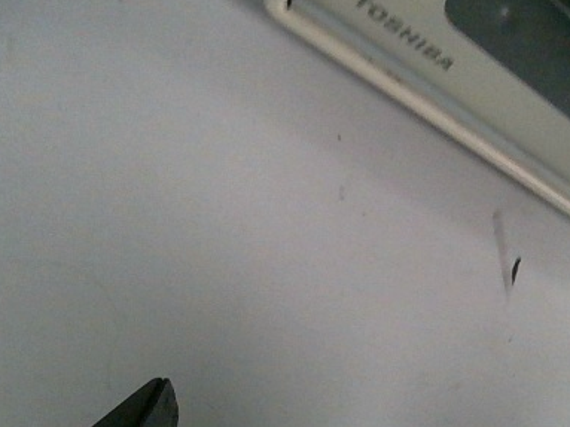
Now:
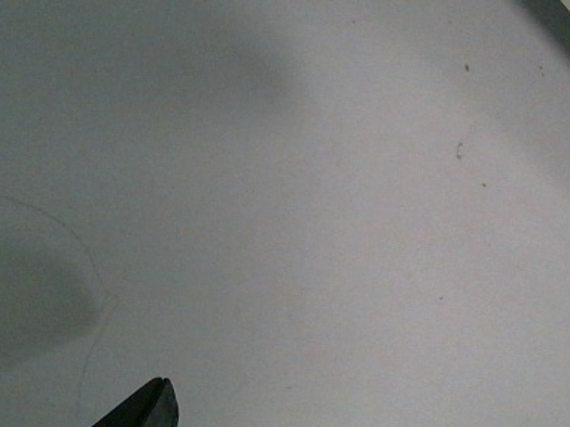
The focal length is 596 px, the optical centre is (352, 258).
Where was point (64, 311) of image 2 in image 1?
[93, 326]
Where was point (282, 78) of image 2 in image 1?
[210, 166]
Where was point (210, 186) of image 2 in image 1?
[173, 240]
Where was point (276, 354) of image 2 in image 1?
[230, 342]
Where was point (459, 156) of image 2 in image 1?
[342, 197]
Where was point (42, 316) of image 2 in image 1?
[81, 330]
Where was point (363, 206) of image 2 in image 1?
[277, 239]
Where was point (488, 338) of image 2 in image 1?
[383, 318]
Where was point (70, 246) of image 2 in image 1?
[92, 287]
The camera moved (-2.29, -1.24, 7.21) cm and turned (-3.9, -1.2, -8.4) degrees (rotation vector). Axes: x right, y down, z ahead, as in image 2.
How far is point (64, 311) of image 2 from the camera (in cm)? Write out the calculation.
Match in image 1: (93, 326)
Lens distortion: small
With the camera's turn undone = (93, 326) rotated by (3.9, 1.2, 8.4) degrees = (104, 248)
Disparity in y = 248 - 311 = -63 px
Pixels from centre = 248 - 258 = -10 px
Depth = (focal length * move down - pixels from centre * move ahead) / disparity = (596 * (-1.24) - (-10) * 7.21) / (-63) = (-739.04 - (-72.1)) / (-63) = -666.94 / (-63) = 10.6 cm
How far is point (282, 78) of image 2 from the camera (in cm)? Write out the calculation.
Match in image 1: (210, 166)
Lens distortion: small
With the camera's turn undone = (210, 166) rotated by (3.9, 1.2, 8.4) degrees = (239, 105)
Disparity in x = 239 - 282 = -43 px
Pixels from centre = 239 - 352 = -113 px
Depth = (focal length * move right - pixels from centre * move ahead) / disparity = (596 * (-2.29) - (-113) * 7.21) / (-43) = (-1364.84 - (-814.73)) / (-43) = -550.11 / (-43) = 12.8 cm
